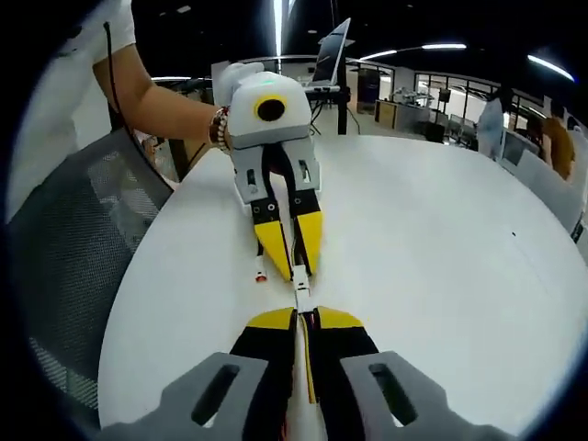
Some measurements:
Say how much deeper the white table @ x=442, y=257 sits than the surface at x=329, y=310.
The white table @ x=442, y=257 sits 64 mm further back.
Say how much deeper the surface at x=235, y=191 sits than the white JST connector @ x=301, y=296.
The surface at x=235, y=191 sits 156 mm further back.
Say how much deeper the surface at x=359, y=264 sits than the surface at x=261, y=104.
The surface at x=359, y=264 sits 42 mm further back.
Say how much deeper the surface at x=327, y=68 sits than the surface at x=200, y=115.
The surface at x=327, y=68 sits 258 mm further back.
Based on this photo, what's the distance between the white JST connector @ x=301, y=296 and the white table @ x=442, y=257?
I get 159 mm.
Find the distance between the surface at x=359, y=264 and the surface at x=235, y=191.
Just about 215 mm.
